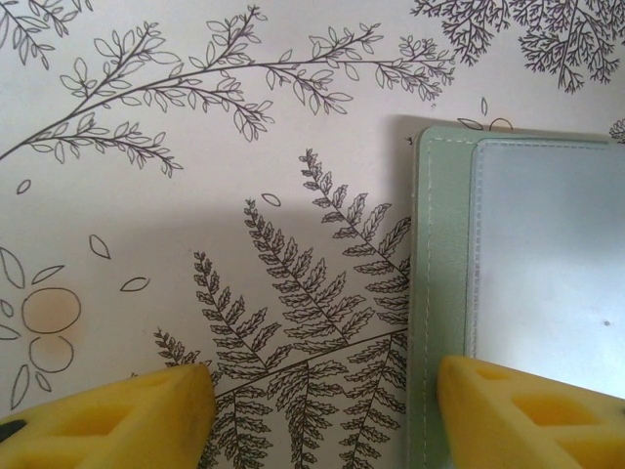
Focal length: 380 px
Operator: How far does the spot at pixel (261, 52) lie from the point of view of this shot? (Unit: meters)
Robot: About 0.098 m.
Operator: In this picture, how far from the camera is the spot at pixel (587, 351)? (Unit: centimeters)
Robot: 10.2 cm from the camera.
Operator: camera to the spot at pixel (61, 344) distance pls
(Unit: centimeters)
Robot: Roughly 8.9 cm.
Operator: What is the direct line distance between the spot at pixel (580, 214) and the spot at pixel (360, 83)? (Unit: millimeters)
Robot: Approximately 69 mm.
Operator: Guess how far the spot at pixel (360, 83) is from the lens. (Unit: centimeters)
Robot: Roughly 10.2 cm.
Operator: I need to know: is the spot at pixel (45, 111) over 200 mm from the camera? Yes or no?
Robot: no
